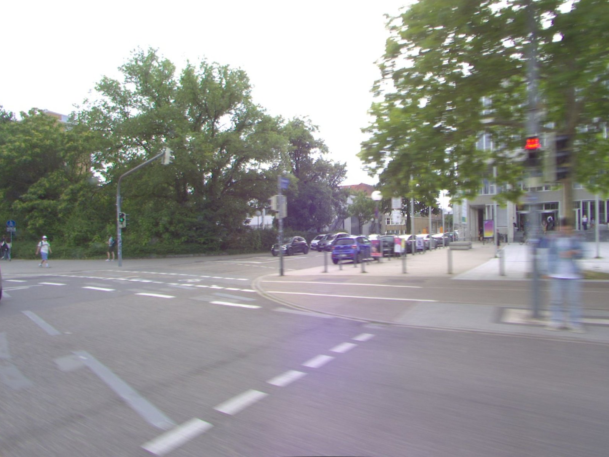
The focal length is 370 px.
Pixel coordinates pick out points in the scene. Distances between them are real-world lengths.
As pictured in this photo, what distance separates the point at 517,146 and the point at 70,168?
3828 cm

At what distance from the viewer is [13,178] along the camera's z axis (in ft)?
115

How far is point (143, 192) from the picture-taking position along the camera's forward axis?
103ft

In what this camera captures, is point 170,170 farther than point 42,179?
No

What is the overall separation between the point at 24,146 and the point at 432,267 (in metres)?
32.9

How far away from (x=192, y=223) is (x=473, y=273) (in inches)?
911

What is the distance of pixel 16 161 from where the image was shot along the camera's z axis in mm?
30773

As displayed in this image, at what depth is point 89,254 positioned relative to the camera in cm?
2815

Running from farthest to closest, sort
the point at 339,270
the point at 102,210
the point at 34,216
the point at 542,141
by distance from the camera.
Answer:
1. the point at 102,210
2. the point at 34,216
3. the point at 339,270
4. the point at 542,141

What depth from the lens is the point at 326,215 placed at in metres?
44.9

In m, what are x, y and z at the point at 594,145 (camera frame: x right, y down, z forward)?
(10.06, -2.76, 12.47)

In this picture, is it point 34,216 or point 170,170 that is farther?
point 34,216

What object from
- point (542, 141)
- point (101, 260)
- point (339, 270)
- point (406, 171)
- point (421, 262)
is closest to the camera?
point (542, 141)

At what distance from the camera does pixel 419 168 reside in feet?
47.3

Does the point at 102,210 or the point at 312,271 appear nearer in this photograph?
the point at 312,271

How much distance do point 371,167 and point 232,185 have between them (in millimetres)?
22586

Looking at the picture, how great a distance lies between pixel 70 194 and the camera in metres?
31.5

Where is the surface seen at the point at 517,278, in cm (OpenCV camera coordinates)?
(662, 151, 1126)

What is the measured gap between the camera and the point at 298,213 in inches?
1674

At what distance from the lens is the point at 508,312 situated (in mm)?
7361

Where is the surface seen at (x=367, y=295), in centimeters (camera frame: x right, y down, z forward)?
(168, 173, 991)

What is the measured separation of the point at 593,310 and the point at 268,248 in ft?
102

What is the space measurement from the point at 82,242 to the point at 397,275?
25.4 m
